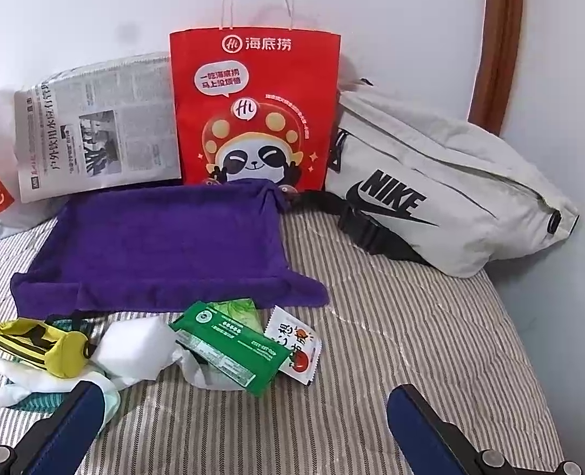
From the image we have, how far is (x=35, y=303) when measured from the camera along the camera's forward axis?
1.016 ft

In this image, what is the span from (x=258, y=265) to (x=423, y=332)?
8.63 inches

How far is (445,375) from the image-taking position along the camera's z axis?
1.052ft

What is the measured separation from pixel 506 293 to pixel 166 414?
22.90 inches

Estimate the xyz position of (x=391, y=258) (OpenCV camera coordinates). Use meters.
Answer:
(0.143, 0.026, 0.462)

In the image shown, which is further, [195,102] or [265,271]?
[195,102]

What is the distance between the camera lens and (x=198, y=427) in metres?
0.253

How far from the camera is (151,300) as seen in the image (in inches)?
13.39

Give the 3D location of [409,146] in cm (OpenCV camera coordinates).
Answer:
(16.6, -13.2, 44.0)

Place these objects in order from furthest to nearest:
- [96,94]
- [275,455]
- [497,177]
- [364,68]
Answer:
[364,68] > [96,94] > [497,177] > [275,455]

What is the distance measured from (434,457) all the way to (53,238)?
50.2 cm

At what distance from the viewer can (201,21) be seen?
431 mm

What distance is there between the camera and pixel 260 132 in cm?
46.9

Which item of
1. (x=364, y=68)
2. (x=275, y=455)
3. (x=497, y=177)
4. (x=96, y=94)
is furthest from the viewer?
(x=364, y=68)

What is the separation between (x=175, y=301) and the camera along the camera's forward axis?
13.58 inches

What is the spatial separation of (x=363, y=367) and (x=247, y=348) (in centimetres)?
12.7

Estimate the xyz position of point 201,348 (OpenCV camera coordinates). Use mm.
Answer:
(-83, 102, 286)

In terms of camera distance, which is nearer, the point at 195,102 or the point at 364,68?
the point at 195,102

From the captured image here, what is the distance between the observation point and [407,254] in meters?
0.459

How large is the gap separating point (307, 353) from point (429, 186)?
0.270m

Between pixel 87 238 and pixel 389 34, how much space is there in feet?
1.973

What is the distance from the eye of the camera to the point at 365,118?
1.476 feet
